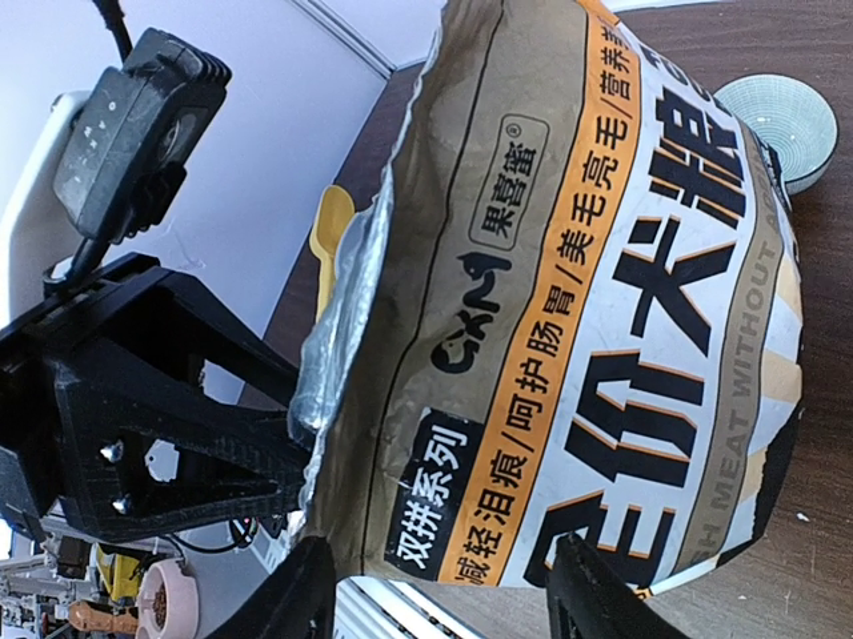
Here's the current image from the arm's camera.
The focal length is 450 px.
Operator: What planar move lines the claw up with the small teal bowl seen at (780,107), no forward motion?
1. 26.9 centimeters right, 13.5 centimeters up
2. 26.9 centimeters right, 13.5 centimeters down
3. 26.9 centimeters left, 13.5 centimeters down
4. 26.9 centimeters left, 13.5 centimeters up
Robot: 1
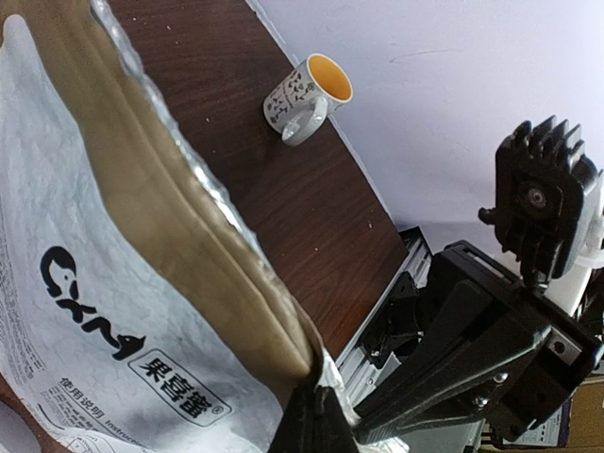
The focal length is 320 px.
Operator: What planar move lines the claw up with the white mug, no forward motion?
1. 0.5 centimeters right, 10.5 centimeters down
2. 0.5 centimeters right, 10.5 centimeters up
Robot: 2
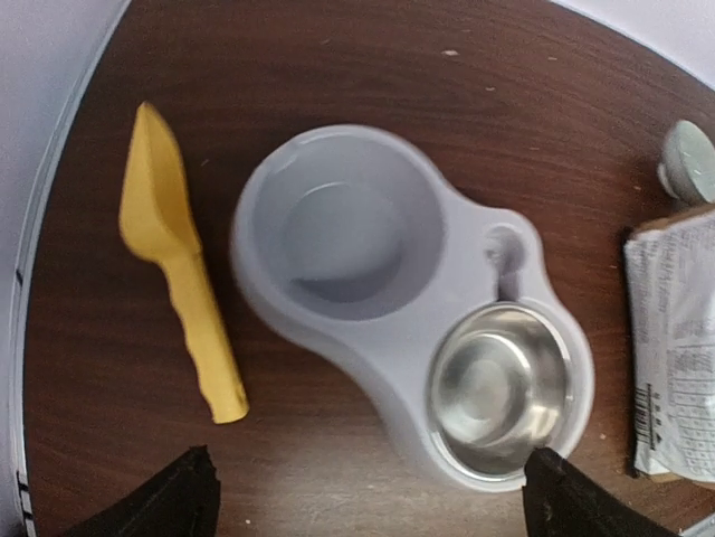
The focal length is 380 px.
Operator: What planar move lines the claw up with the yellow scoop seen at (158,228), no forward motion?
1. 13.0 centimeters right, 3.1 centimeters up
2. 13.0 centimeters left, 3.1 centimeters down
3. 13.0 centimeters left, 3.1 centimeters up
4. 13.0 centimeters right, 3.1 centimeters down
Robot: 3
